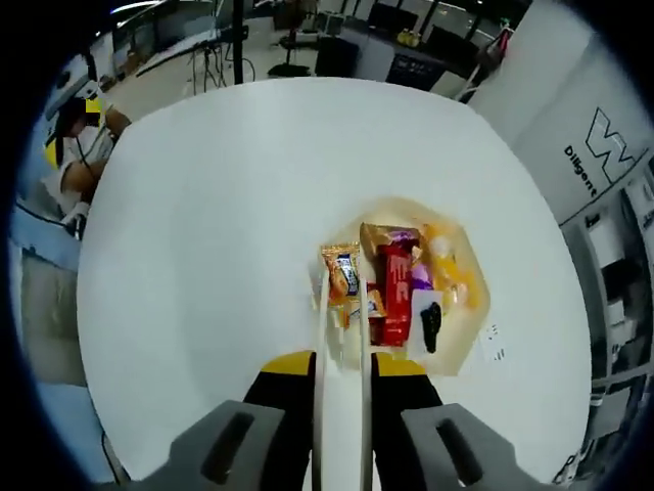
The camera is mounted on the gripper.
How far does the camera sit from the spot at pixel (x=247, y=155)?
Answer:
approx. 27.1 cm
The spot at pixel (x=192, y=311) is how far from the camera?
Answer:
approx. 18.2 cm
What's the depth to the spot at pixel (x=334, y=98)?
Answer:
approx. 37.8 cm
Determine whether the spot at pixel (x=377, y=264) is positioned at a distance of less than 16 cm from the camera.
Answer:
no
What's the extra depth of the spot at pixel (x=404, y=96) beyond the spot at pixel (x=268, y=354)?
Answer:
approx. 27.7 cm
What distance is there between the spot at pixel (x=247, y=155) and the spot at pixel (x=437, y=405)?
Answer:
approx. 33.8 cm
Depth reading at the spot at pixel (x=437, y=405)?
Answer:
approx. 5.7 cm
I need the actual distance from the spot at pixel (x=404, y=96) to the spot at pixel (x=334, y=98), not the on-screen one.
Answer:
approx. 23.3 cm
